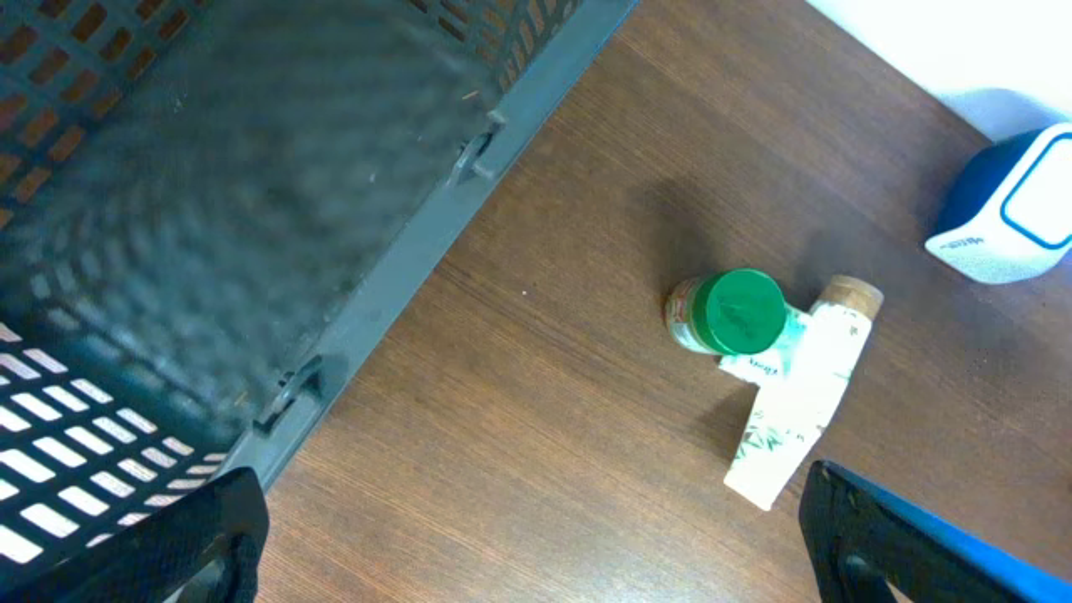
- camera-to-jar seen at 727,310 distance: 40.6 centimeters
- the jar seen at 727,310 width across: 6.1 centimeters
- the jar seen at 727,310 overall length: 9.5 centimeters
